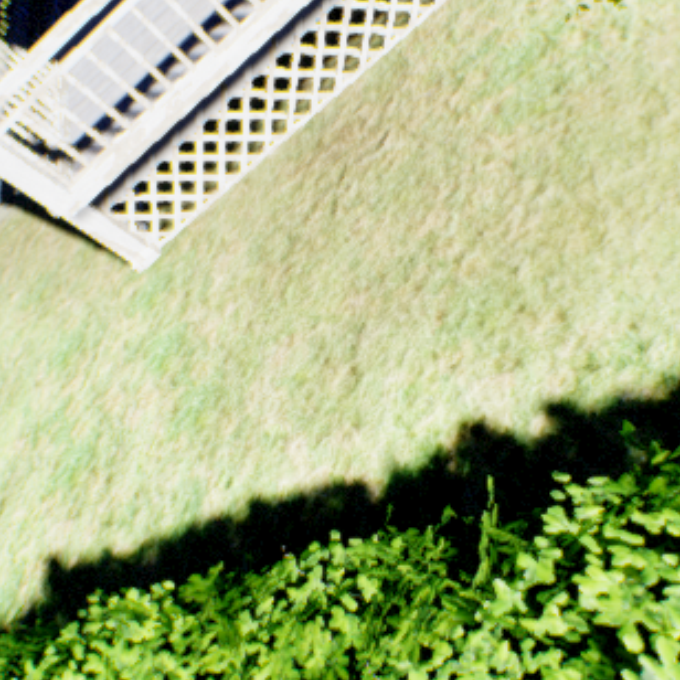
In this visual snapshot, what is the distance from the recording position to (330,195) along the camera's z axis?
610 centimetres

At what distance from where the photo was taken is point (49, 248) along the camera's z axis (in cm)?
900

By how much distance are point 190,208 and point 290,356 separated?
2.70m

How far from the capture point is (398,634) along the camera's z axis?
2010 mm

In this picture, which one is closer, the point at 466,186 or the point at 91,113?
the point at 466,186

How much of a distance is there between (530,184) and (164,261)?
12.9ft

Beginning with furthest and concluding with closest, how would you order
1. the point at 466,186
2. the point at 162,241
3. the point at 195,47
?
the point at 162,241 → the point at 195,47 → the point at 466,186

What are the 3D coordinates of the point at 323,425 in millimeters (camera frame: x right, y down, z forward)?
(-94, 587, 4931)

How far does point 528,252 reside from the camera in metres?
4.53

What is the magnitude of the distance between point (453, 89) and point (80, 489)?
183 inches

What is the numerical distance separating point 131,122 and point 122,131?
0.12 metres

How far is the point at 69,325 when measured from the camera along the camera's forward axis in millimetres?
7774

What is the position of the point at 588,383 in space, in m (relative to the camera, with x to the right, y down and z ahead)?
(1.41, 0.24, 3.87)

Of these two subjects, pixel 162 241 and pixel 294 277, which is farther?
pixel 162 241

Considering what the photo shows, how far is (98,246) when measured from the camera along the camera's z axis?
825 centimetres

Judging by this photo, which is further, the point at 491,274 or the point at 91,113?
the point at 91,113

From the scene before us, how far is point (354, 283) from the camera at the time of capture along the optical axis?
17.7 ft

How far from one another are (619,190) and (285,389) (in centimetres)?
271

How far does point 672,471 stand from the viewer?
1.78m

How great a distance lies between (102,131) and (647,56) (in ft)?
16.8

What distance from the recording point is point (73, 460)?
21.5ft

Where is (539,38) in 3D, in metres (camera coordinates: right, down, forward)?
(1.59, -2.37, 5.42)

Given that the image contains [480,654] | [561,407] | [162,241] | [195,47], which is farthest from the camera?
[162,241]
